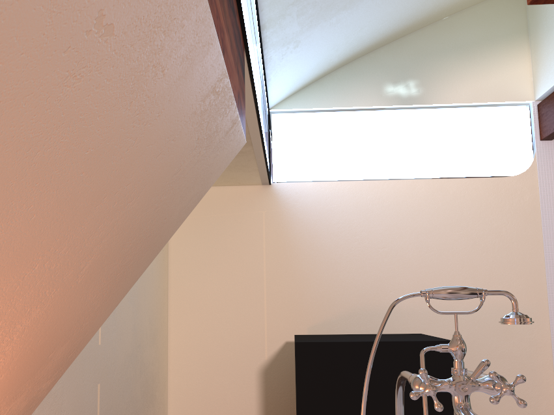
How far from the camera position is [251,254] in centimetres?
441

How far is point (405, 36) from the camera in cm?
477

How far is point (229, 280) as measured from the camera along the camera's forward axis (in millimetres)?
4371

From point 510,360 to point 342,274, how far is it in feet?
4.48

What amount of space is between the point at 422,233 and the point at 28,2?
156 inches

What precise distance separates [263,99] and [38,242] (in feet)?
11.0

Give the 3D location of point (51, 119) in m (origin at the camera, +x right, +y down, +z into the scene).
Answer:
(-0.35, -0.14, 0.90)

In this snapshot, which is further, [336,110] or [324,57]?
[336,110]

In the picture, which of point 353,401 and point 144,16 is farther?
point 353,401

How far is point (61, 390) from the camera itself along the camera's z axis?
2285 mm

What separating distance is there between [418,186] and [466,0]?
1.50m

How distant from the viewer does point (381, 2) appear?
3979mm

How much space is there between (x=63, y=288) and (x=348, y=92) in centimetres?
362

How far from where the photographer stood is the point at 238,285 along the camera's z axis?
436 cm

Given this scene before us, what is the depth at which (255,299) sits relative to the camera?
14.2ft

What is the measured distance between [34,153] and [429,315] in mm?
3807

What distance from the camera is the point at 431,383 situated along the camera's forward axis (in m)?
1.24

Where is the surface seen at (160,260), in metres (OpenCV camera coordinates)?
(-0.85, 0.39, 4.15)

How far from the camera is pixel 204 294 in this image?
14.3ft

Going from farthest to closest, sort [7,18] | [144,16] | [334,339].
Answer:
1. [334,339]
2. [144,16]
3. [7,18]

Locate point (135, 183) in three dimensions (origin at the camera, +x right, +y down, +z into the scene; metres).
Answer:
(-0.34, -0.06, 1.37)

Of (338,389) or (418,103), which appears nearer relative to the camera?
(338,389)

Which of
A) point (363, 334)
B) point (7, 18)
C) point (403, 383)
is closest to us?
point (7, 18)
